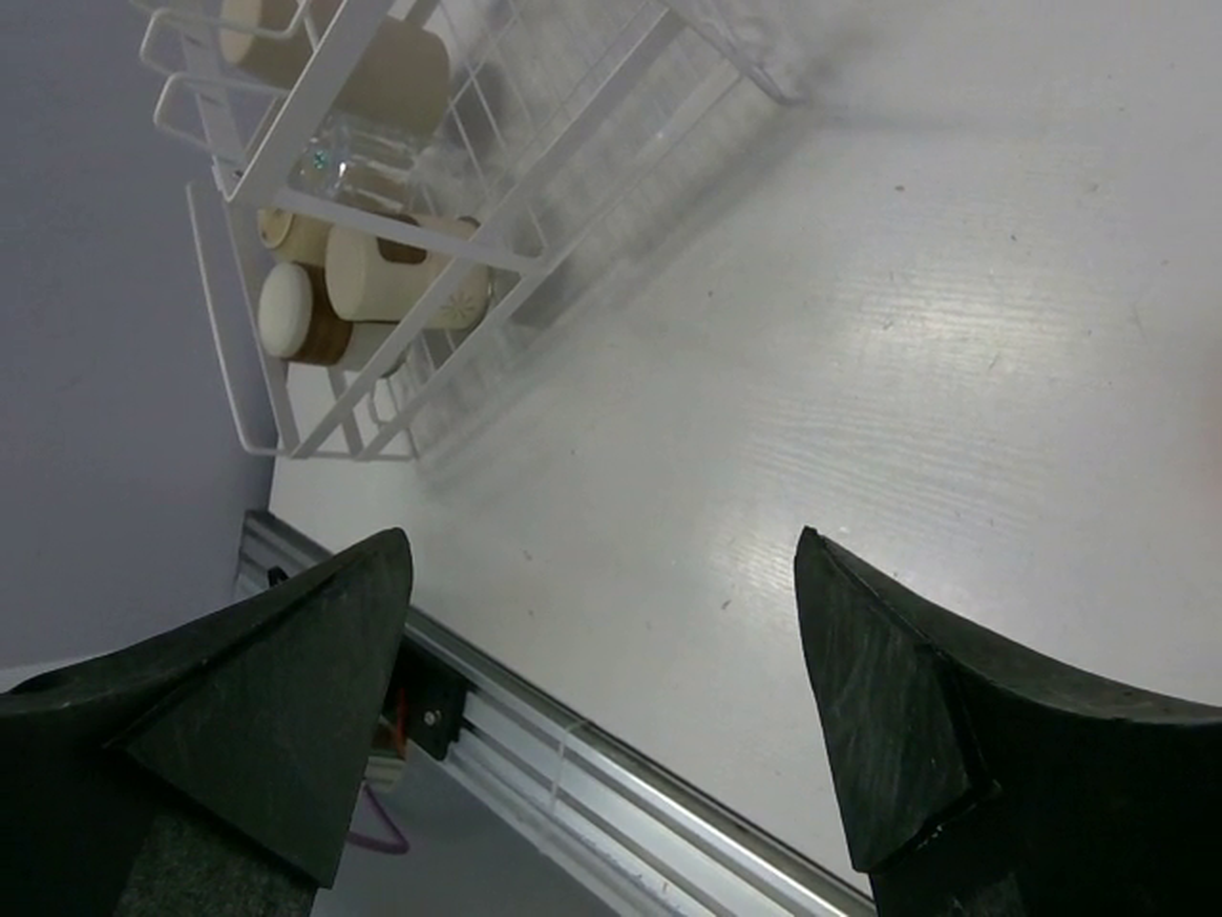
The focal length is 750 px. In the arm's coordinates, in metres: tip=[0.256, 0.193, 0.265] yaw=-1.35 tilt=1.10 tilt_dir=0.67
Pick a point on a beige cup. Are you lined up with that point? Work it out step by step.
Beige cup: pixel (379, 277)
Where the gripper would land if lowered vertically: (983, 521)
Error right in the picture ~ -0.293 m
Error up in the picture ~ 0.138 m
Picture right, in the arm's axes = (cos(yaw), sin(yaw)) = (cos(-1.35), sin(-1.35)) = (0.219, -0.976)
Picture up, in the arm's axes = (-sin(yaw), cos(yaw)) = (0.976, 0.219)
Move = error right * picture right + error up * picture up = -0.293 * (0.219, -0.976) + 0.138 * (0.976, 0.219) = (0.071, 0.316) m
Target = tip + move = (0.256, 0.193) + (0.071, 0.316) = (0.327, 0.509) m
Distance to move = sqrt(0.071**2 + 0.316**2) = 0.324 m
Lined up (within 0.02 m)? 0.324 >= 0.02, so no
